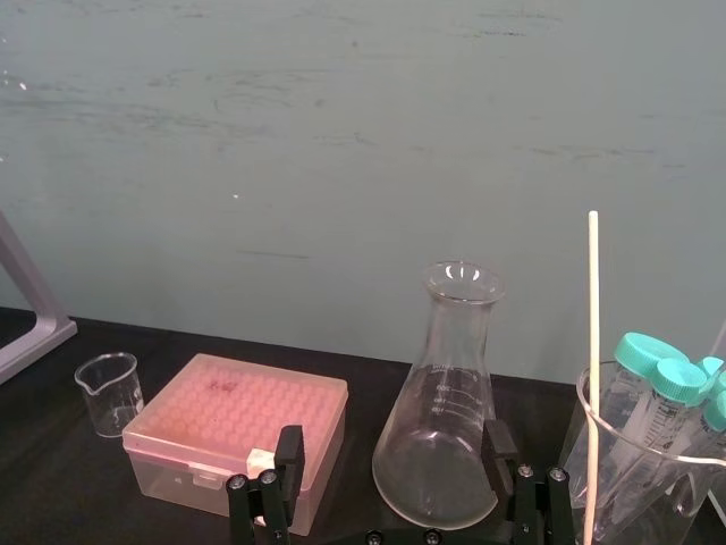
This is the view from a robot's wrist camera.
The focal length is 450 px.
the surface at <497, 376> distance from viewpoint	39.3 cm
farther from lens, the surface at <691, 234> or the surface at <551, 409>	The surface at <691, 234>
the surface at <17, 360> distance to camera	37.3 cm
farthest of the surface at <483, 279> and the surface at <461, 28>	The surface at <461, 28>
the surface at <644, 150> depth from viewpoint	52.5 cm
